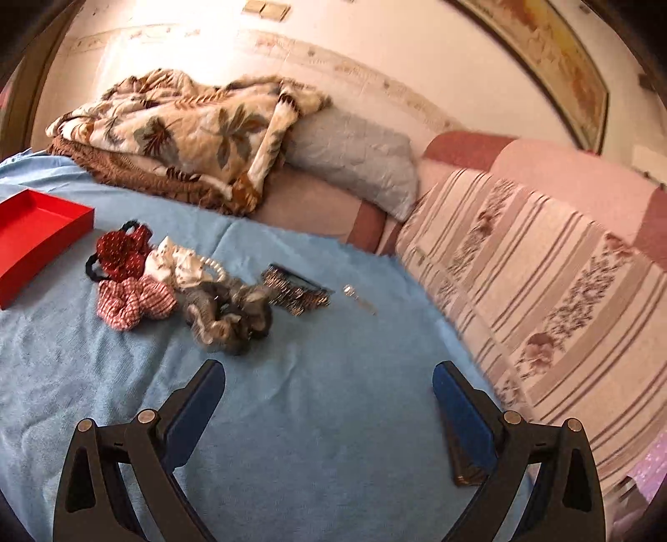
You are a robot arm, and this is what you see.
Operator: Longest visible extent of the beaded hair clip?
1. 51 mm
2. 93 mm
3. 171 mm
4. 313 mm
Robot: 2
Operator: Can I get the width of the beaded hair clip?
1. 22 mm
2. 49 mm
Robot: 2
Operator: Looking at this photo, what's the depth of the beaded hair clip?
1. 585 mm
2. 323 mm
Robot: 2
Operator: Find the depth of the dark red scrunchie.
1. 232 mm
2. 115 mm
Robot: 1
